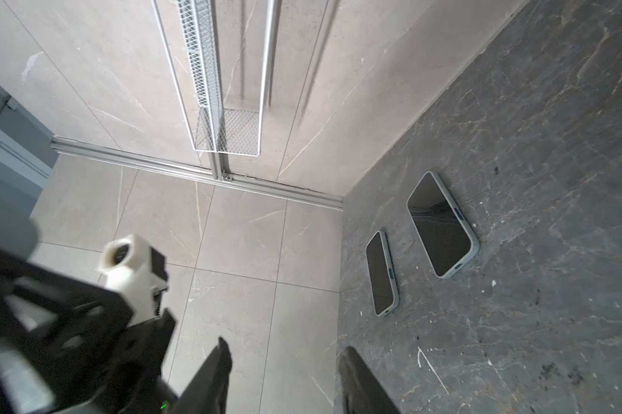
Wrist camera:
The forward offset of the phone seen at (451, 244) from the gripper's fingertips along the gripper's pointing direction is 22.0 cm.
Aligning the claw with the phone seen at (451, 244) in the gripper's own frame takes 22.5 cm right and 10.2 cm down.
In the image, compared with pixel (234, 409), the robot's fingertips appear higher.
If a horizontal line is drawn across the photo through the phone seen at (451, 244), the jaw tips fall below it.
